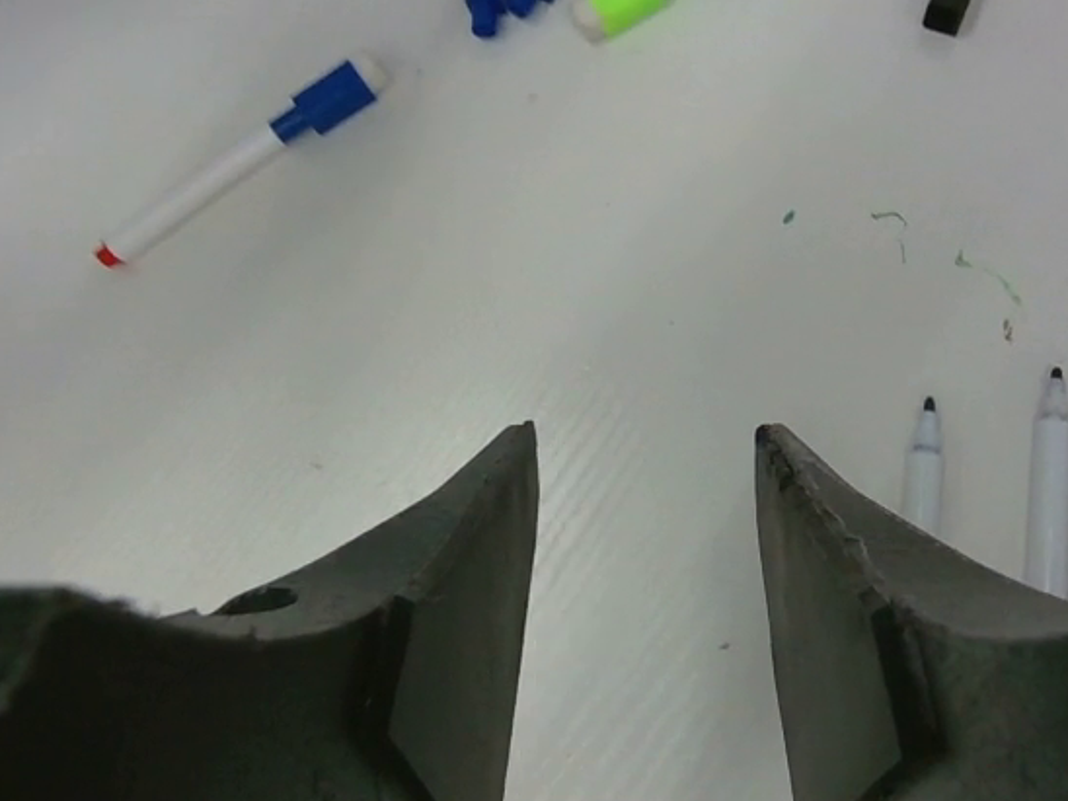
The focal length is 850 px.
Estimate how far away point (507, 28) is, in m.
0.294
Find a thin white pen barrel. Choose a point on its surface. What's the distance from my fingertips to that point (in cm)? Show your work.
Where the fingertips would meet: pixel (645, 441), depth ≈ 15.0 cm
Thin white pen barrel: pixel (156, 221), depth ≈ 28.3 cm
Ahead = object depth − fingertip depth = 28.3 − 15.0 = 13.3 cm
Right of the fingertips ≈ -16.6 cm
Down from the fingertips ≈ -5.9 cm
Distance = √(ahead² + right² + down²) = √(13.3² + (-16.6)² + (-5.9)²) = 22.1 cm
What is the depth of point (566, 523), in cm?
24.5
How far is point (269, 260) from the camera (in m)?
0.279
